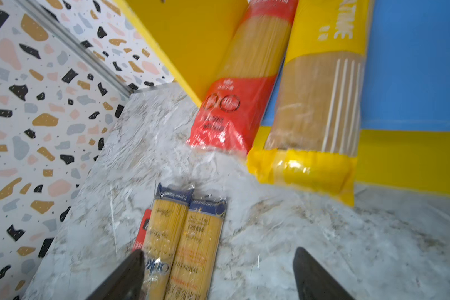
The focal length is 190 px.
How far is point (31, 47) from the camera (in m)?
0.56
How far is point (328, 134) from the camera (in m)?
0.14
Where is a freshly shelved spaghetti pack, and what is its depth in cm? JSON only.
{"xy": [225, 126], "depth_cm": 18.7}
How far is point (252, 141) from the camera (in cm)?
19.0
